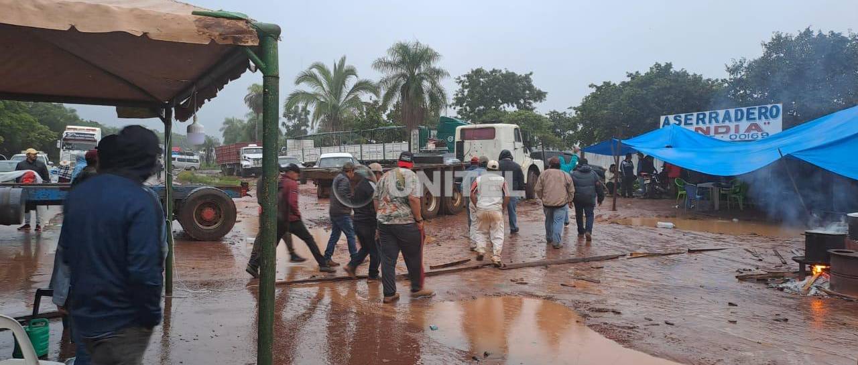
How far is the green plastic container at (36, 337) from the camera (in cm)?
373.6
